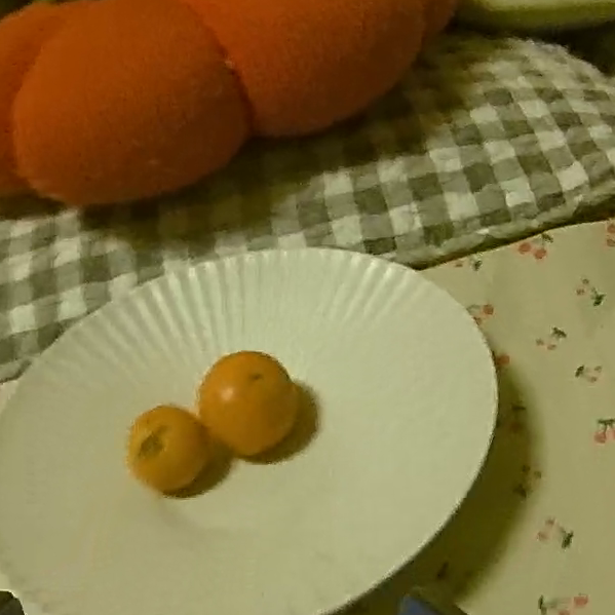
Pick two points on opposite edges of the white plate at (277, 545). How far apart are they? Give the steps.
Physical span ≈ 20.3 cm
Edges: (1, 566), (476, 329)
Span in the image = √((476 − 1)² + (566 − 329)²) = 531 px
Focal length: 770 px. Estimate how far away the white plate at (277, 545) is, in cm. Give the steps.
Distance = focal length × physical span / span in the image = 770 × 20.3 / 531 = 29.4 cm
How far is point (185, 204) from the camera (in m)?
0.414
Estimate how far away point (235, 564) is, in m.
0.276
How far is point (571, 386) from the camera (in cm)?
29.6
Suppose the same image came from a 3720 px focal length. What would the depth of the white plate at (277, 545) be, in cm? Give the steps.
Distance = focal length × physical span / span in the image = 3720 × 20.3 / 531 = 142.2 cm
